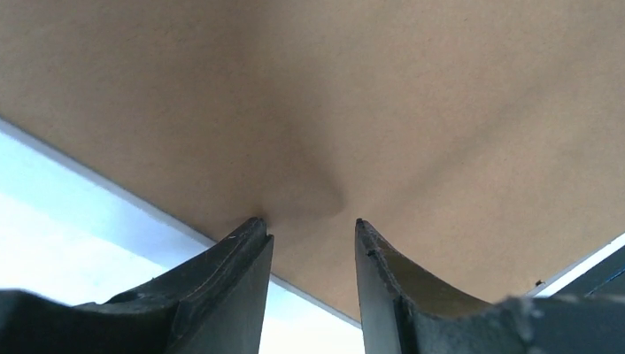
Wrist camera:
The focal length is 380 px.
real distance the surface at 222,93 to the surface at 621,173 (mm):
220
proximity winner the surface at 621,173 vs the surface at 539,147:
surface at 539,147
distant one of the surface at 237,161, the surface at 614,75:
surface at 614,75
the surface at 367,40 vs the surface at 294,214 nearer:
surface at 367,40
